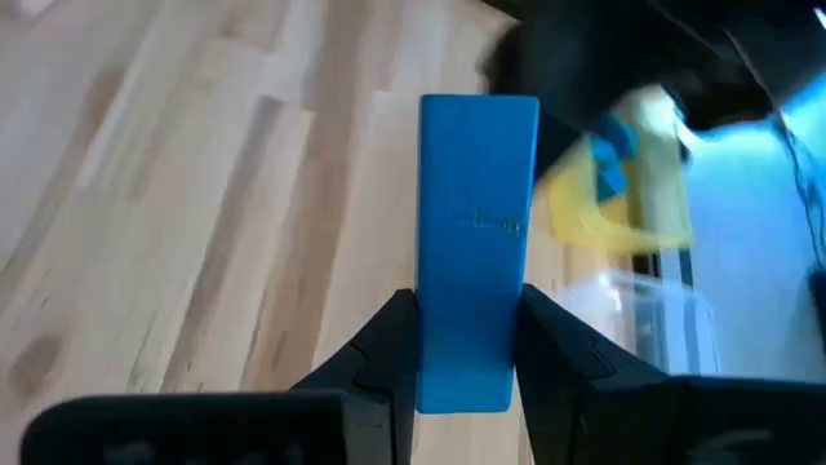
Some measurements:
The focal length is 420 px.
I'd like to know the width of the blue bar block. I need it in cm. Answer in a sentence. I'd say 2.3 cm.
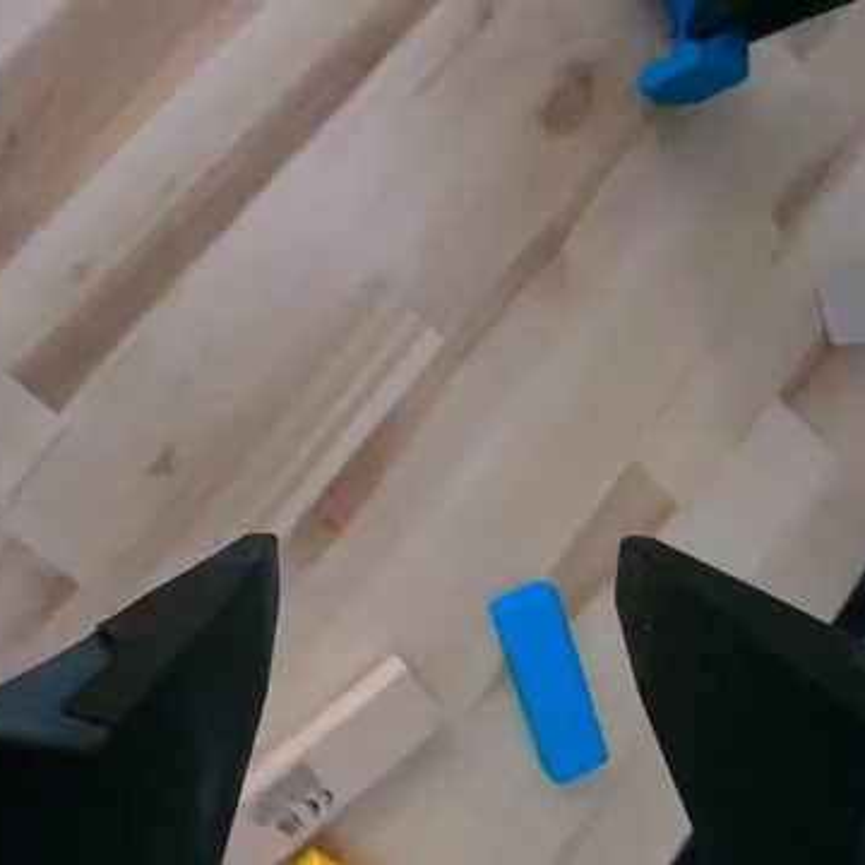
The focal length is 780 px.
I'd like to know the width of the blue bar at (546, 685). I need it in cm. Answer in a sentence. I'd say 2.8 cm.
